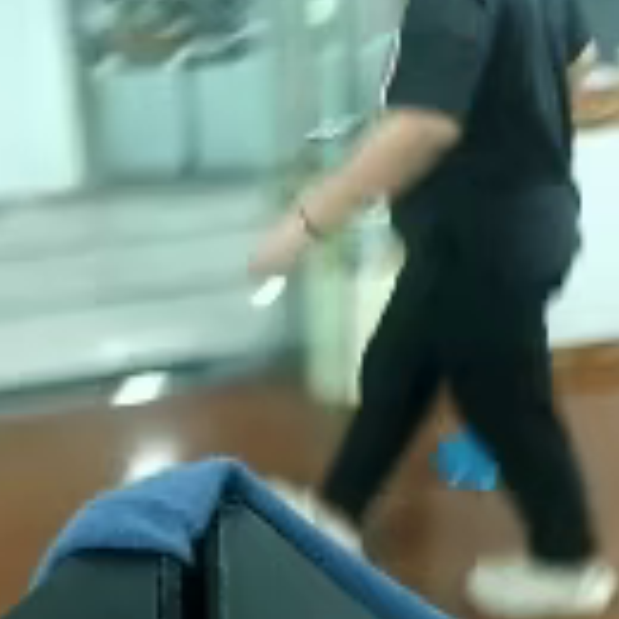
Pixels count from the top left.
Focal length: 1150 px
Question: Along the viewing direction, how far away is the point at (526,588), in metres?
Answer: 1.300

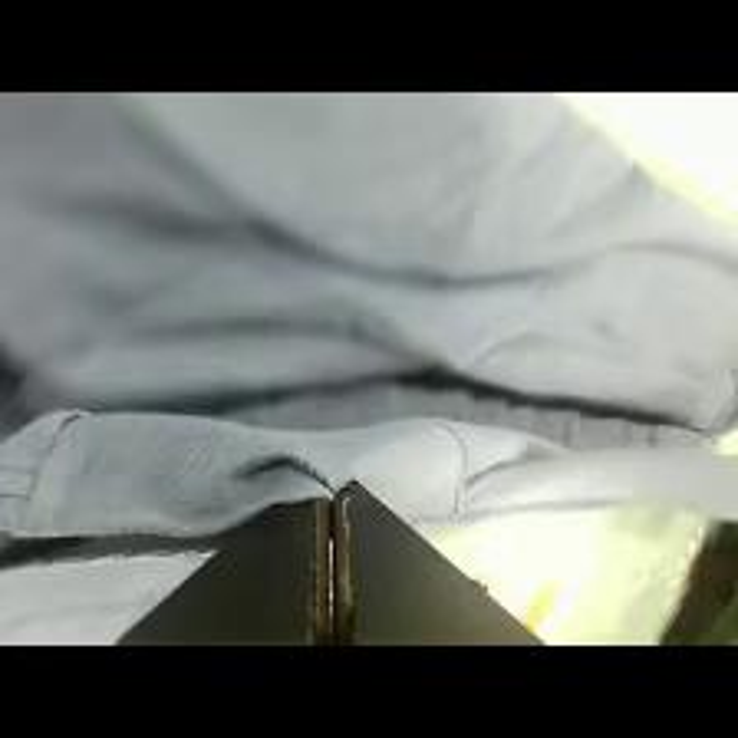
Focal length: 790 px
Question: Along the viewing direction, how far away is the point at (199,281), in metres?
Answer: 0.259

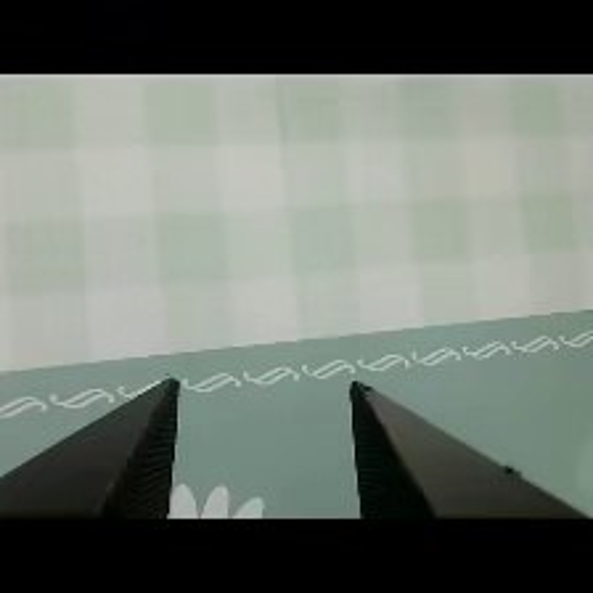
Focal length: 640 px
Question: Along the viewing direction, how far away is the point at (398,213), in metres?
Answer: 0.392

